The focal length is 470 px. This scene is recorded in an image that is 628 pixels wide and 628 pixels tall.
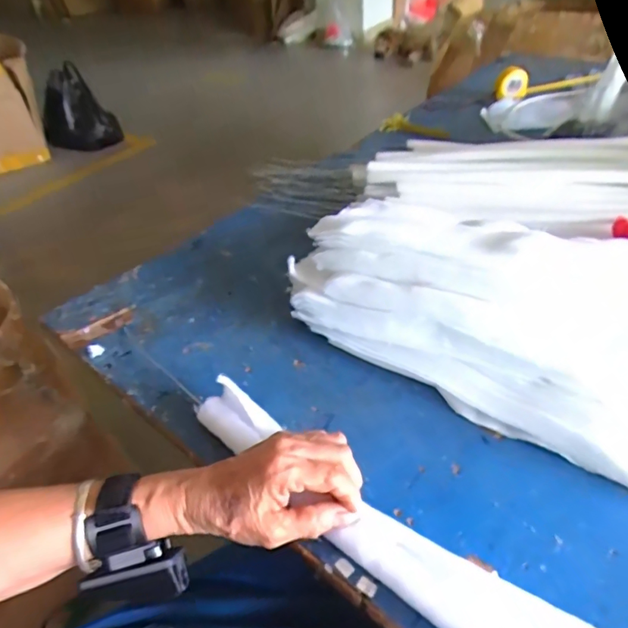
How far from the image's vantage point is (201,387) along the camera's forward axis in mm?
447

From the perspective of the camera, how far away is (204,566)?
0.516m

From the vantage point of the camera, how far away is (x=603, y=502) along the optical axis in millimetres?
343

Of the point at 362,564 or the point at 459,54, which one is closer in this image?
the point at 362,564

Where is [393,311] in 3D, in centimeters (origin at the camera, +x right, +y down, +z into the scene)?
(6.9, -0.3, 40.5)

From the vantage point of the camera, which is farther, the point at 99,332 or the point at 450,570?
the point at 99,332

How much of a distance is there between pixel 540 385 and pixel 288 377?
21.8cm

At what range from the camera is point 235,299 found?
1.777ft

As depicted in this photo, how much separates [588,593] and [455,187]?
43.4 cm

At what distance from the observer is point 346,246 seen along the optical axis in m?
0.437

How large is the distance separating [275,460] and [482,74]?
3.164ft

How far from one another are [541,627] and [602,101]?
0.689 metres

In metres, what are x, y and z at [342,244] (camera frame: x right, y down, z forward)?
(0.027, -0.065, 0.439)

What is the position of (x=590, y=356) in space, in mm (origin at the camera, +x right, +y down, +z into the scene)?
(208, 32, 353)

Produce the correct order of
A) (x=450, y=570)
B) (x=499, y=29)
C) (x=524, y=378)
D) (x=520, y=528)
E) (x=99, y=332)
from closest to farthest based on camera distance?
(x=450, y=570), (x=520, y=528), (x=524, y=378), (x=99, y=332), (x=499, y=29)

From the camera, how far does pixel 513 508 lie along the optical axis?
342 mm

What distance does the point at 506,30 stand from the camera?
45.11 inches

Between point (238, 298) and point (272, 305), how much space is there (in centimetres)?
5.1

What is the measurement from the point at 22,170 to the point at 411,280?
106.32 inches

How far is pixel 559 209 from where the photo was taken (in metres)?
0.514

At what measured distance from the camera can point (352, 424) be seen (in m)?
0.403

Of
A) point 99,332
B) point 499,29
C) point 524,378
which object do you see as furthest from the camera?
point 499,29

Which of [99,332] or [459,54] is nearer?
[99,332]
